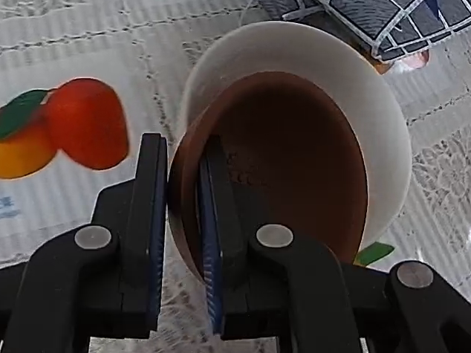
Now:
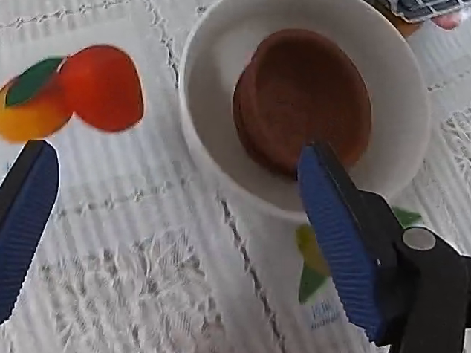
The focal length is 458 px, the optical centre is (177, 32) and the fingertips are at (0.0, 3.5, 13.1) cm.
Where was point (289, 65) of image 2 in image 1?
[280, 109]
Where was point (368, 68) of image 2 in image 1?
[354, 113]
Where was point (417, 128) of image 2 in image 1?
[401, 171]
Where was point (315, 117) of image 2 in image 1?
[302, 158]
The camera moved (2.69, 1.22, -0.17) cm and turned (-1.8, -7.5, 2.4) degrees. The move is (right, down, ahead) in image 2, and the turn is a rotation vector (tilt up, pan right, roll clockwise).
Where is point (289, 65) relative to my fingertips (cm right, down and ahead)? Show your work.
In image 1: (280, 109)
Lens distortion: small
Corrected for the turn = (280, 109) rotated by (1.8, 7.5, -2.4) degrees = (348, 91)
Disparity in x = 348 - 289 = 59 px
Pixels from centre = 348 - 177 = 171 px
Depth = (focal length · move right - pixels from centre · move ahead) / disparity = (458 · 2.69 - 171 · (-0.17)) / 59 = (1232.02 - (-29.07)) / 59 = 1261.09 / 59 = 21.4 cm
Right of the camera = (x - centre x) · depth / focal length = (289 - 177) · 21.4 / 458 = 5.2 cm
Down from the camera = (y - centre y) · depth / focal length = (65 - 32) · 21.4 / 458 = 1.5 cm
From the fingertips = (right, down, depth) - fingertips = (5.2, 1.5, 21.4) - (0.0, 3.5, 13.1) = (5.2, -2.0, 8.3) cm
Would closing now pinch that exact spot? no
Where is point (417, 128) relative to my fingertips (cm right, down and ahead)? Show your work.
In image 1: (401, 171)
Lens distortion: significant, but it mostly cancels in the depth
Corrected for the turn = (401, 171) rotated by (1.8, 7.5, -2.4) degrees = (484, 154)
Disparity in x = 484 - 417 = 67 px
Pixels from centre = 484 - 177 = 307 px
Depth = (focal length · move right - pixels from centre · move ahead) / disparity = (458 · 2.69 - 307 · (-0.17)) / 67 = (1232.02 - (-52.19)) / 67 = 1284.21 / 67 = 19.2 cm
Right of the camera ≈ 11.4 cm
Down from the camera ≈ 4.5 cm
From the fingertips = (right, down, depth) - fingertips = (11.4, 4.5, 19.2) - (0.0, 3.5, 13.1) = (11.4, 1.0, 6.1) cm
Would closing now pinch that exact spot? no
